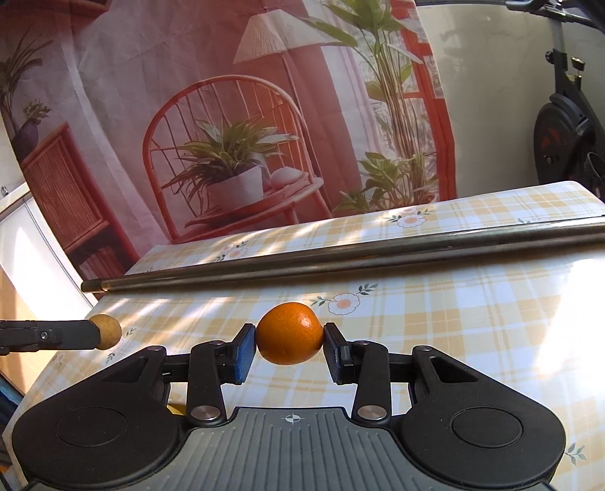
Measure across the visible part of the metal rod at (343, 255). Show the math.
True size: about 2.7 cm
Edge pixels: (342, 245), (345, 271)
Apparent size = sqrt((345 - 342)^2 + (271 - 245)^2) = 26 px
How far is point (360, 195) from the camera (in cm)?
76.5
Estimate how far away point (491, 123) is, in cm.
87.1
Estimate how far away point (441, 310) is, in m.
0.207
